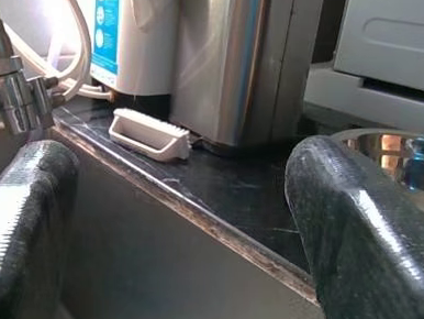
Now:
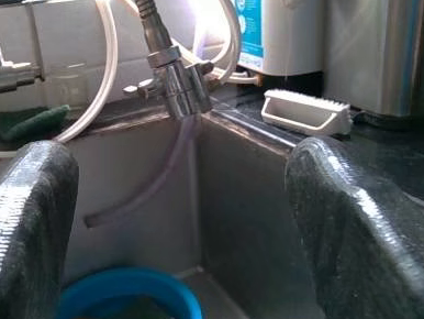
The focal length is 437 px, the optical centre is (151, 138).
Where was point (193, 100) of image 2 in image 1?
[34, 115]
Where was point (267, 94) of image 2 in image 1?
[116, 112]
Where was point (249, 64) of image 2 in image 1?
[104, 79]
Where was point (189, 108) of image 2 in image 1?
[28, 123]
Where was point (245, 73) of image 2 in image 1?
[100, 87]
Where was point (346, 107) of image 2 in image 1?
[186, 133]
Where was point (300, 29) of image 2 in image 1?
[152, 51]
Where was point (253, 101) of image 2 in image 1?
[105, 117]
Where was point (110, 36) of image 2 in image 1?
out of view
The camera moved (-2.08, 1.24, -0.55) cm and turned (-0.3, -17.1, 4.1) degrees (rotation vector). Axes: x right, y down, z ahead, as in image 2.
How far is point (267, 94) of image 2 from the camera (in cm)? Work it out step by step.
Match in image 1: (116, 112)
Lens distortion: small
Corrected for the turn = (116, 112) rotated by (0.3, 17.1, -4.1) degrees = (246, 107)
Disparity in x = 246 - 267 = -21 px
Pixels from centre = 246 - 151 = 95 px
Depth = (focal length × move right - pixels from centre × move ahead) / disparity = (437 × (-2.08) - 95 × (-0.55)) / (-21) = (-908.96 - (-52.25)) / (-21) = -856.71 / (-21) = 40.8 cm
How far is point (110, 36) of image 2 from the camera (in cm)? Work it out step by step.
Match in image 1: out of view, so can't triangulate
Depth by eye ≈ 47.4 cm
